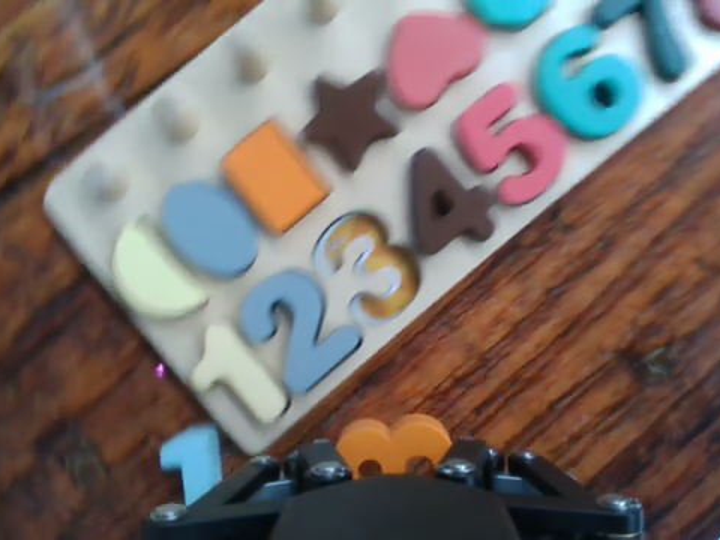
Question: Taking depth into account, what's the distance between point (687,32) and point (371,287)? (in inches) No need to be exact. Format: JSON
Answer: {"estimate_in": 7}

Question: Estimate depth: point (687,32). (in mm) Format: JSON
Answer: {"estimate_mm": 274}

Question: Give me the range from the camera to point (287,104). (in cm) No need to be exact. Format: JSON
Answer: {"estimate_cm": 29}

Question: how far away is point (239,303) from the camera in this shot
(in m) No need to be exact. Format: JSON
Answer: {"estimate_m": 0.29}

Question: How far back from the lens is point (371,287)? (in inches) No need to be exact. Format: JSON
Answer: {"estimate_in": 11}

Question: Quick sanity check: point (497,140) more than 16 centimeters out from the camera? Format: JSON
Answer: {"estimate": true}

